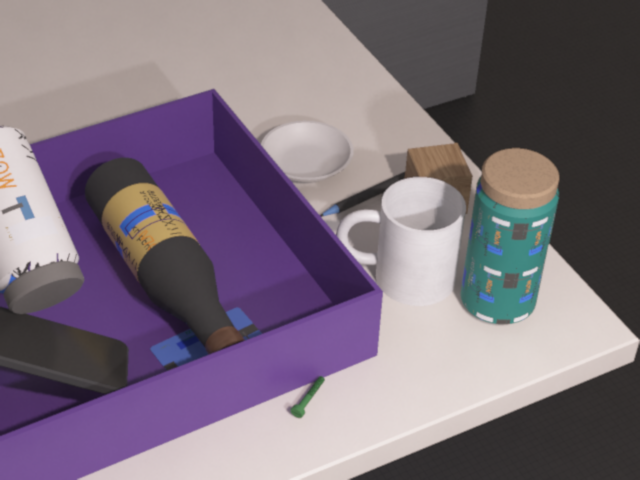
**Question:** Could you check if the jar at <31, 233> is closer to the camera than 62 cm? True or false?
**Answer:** False

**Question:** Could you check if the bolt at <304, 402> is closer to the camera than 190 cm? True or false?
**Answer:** True

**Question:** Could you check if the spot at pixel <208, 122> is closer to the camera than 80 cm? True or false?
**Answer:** False

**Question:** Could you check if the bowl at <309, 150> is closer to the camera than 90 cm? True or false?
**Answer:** False

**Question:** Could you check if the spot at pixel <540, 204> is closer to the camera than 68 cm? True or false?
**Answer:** False

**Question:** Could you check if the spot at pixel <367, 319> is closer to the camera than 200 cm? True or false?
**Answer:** True

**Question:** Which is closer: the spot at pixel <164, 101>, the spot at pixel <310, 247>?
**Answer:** The spot at pixel <310, 247>

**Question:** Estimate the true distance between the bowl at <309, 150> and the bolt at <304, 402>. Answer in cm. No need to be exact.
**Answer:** Approximately 32 cm

